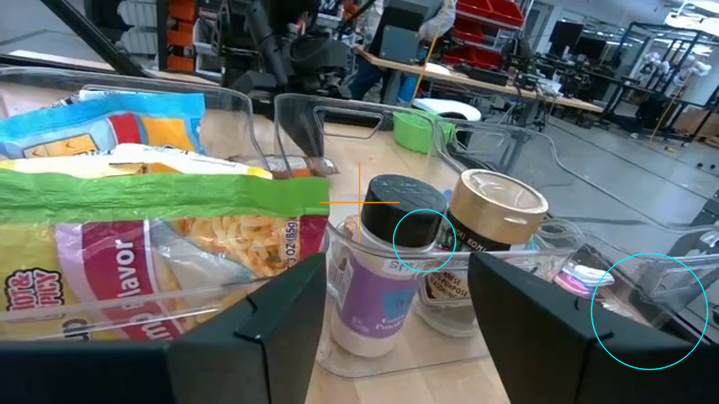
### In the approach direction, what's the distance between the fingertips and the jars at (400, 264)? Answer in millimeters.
About 74 mm.

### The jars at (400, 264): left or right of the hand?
Right.

